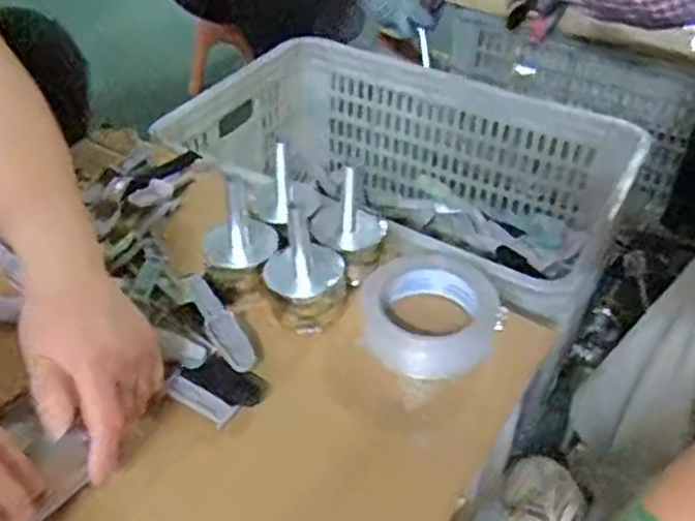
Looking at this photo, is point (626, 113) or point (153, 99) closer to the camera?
point (626, 113)

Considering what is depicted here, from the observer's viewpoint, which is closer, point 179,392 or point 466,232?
point 179,392

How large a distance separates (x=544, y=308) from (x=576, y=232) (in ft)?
1.254

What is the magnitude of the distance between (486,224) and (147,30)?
5.934 feet

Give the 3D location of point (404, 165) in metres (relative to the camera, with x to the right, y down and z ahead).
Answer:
(0.087, -0.143, 1.081)

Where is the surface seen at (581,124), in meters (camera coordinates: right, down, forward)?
(0.298, -0.173, 0.909)

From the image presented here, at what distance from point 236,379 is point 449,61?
846 mm

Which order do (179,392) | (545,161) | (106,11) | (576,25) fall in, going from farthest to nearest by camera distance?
(106,11), (576,25), (545,161), (179,392)

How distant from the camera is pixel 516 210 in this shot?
1017mm

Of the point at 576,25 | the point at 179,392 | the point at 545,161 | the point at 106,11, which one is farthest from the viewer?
the point at 106,11

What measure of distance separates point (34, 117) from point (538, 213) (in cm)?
68.8

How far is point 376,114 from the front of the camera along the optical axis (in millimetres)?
1077

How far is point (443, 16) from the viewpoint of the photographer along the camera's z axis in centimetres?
117.6

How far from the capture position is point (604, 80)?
1.119 metres

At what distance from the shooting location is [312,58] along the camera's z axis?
1.071 meters

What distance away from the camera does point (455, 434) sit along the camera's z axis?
21.81 inches

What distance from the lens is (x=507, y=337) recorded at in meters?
0.578

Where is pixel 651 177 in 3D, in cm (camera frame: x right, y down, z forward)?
(49.3, -13.5, 116.3)

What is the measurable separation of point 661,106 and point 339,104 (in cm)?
49.7

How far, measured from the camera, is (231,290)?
0.585 metres

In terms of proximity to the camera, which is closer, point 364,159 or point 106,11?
point 364,159

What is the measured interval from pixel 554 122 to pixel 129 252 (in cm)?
57.5

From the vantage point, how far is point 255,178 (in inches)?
30.70
